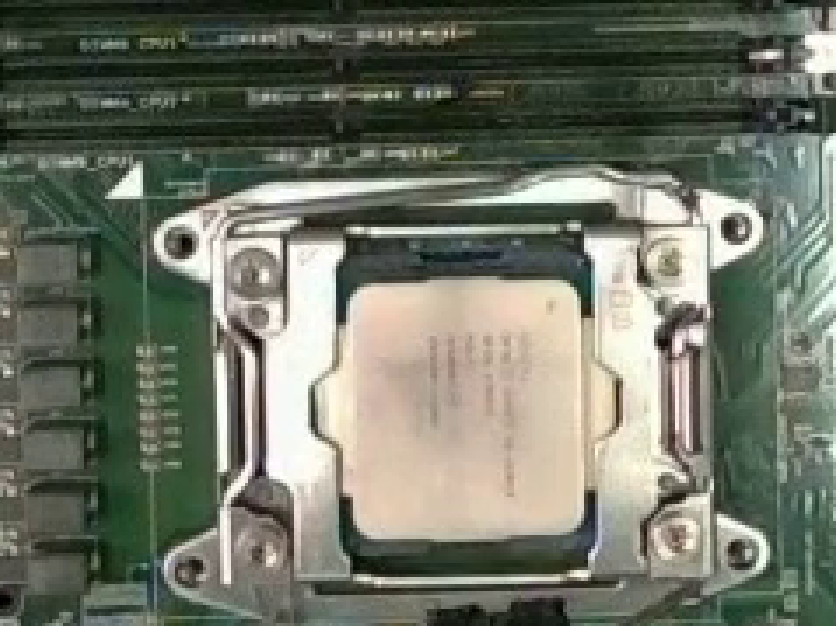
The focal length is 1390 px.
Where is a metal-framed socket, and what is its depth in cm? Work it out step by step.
Location: (243, 470)
Endpoints: (218, 403), (711, 393)
Span in pixels = sqrt((711 - 218)^2 + (403 - 393)^2) = 493 px
True span ≈ 8.3 cm
Depth = focal length * true span / span in pixels = 1390 * 8.3 / 493 = 23.4 cm
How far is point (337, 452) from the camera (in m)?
0.23
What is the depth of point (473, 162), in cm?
23.5
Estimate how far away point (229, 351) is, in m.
0.23
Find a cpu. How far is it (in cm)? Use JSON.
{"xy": [470, 393], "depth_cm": 23.0}
